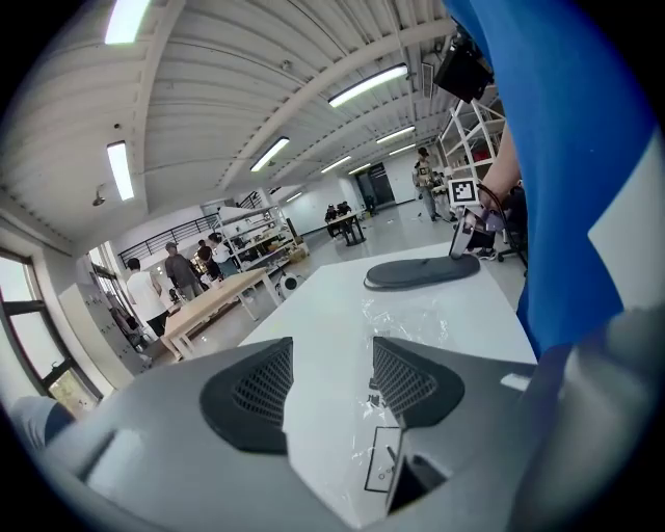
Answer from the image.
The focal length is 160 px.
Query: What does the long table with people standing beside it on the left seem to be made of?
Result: Light-coloured wood.
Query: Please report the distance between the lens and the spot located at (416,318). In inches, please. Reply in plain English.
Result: Somewhere near 10 inches.
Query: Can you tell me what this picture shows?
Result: It's a fisheye view over a white table with a flat, dark, rounded object on it, in a large workshop-like room with several people in the background.
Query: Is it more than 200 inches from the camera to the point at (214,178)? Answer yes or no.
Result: No
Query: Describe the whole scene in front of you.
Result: Your gripper's two dark, ridged fingers point out over a white table, where a dark, rounded, flat object lies near some clear, crinkly plastic. Someone in blue is close by on the right, and near them a hand is by a device with a square black-and-white marker. Beyond the table is a big room with a ribbed white ceiling, strip lights, shelves, a wooden table and several people.
